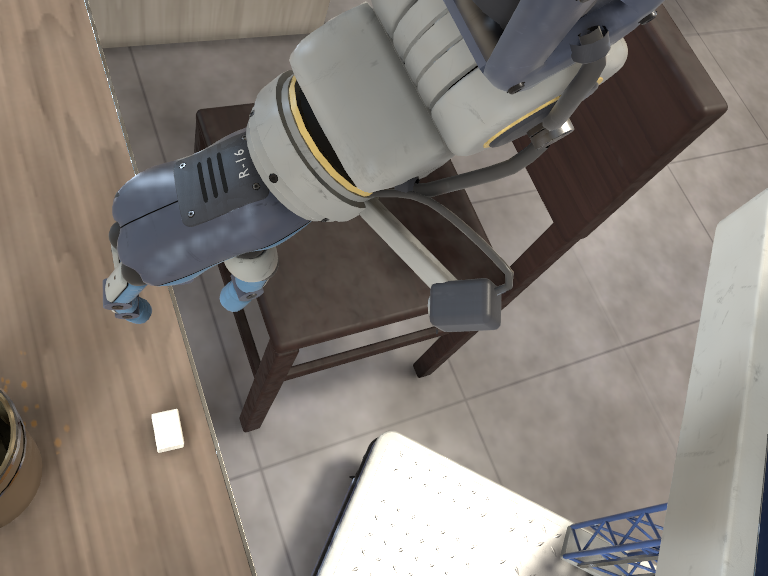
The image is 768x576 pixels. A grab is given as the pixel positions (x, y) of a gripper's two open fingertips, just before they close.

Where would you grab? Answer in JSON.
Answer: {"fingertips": [[138, 439], [197, 426]]}

